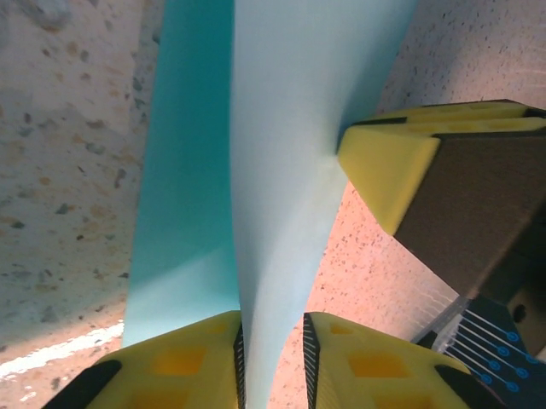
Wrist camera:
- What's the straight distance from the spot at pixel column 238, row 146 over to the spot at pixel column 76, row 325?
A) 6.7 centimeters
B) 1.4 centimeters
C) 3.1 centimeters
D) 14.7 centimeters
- A
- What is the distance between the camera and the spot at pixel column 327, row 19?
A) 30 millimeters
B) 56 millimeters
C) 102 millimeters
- C
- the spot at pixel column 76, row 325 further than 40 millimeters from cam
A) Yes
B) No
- A
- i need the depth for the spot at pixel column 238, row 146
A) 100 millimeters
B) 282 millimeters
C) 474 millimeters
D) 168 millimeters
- A
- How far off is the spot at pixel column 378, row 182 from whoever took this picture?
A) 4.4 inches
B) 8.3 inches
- A
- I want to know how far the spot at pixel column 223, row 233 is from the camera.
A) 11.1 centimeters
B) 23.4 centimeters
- A
